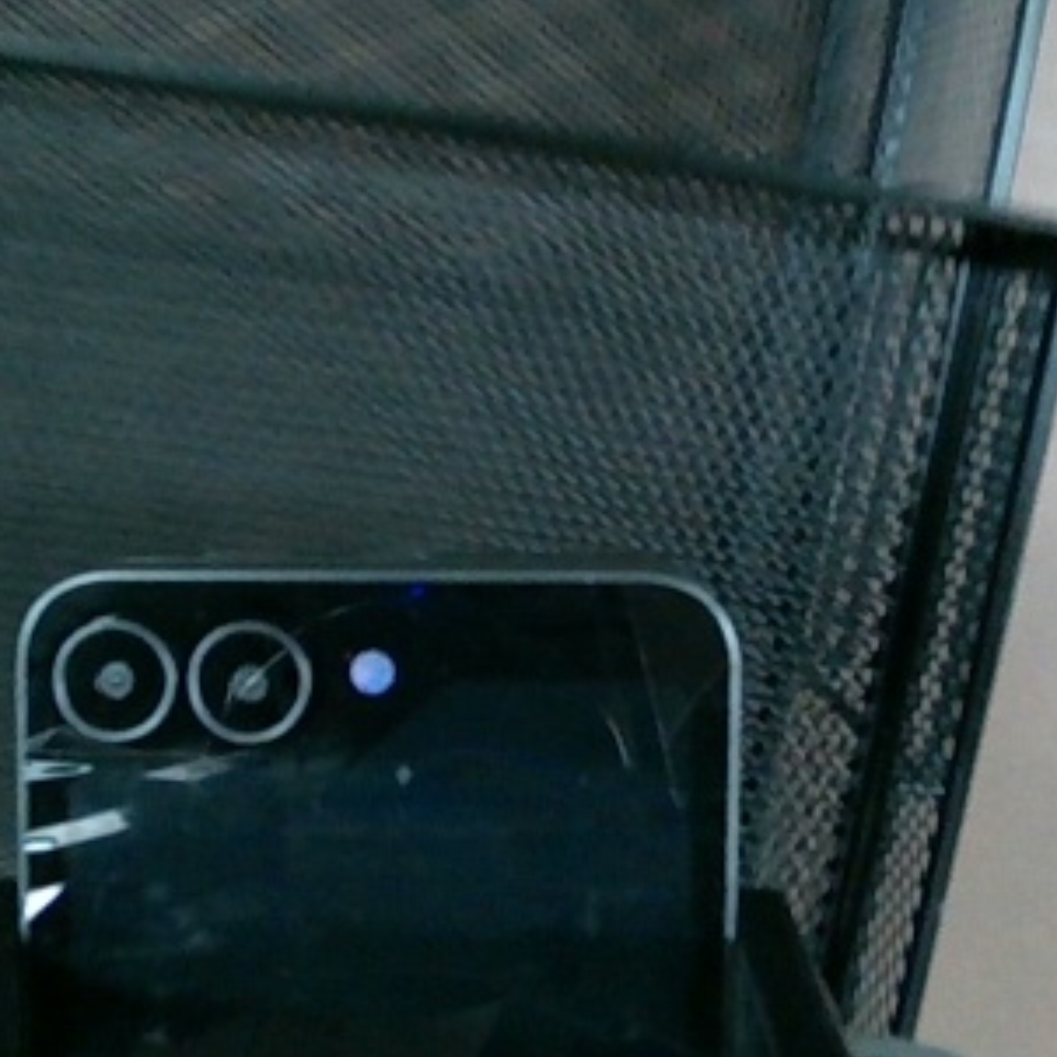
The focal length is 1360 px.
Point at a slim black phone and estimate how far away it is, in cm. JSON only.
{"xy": [383, 845], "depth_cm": 13.9}
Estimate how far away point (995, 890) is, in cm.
36.0
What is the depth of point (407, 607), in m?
0.14
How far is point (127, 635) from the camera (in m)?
0.14
